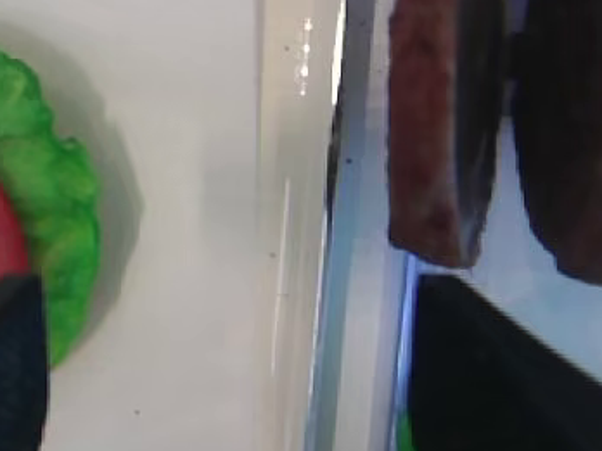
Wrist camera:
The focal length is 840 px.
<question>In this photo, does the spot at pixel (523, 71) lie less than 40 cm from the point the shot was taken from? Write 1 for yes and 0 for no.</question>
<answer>1</answer>
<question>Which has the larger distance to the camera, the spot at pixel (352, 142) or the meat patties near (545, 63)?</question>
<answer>the spot at pixel (352, 142)</answer>
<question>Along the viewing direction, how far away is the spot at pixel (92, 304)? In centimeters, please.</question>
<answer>25.6 cm</answer>
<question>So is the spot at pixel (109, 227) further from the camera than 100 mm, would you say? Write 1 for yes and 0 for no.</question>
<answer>1</answer>
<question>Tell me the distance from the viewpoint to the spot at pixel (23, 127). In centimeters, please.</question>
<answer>21.9 cm</answer>
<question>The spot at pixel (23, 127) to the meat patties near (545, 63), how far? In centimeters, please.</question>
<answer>13.2 cm</answer>
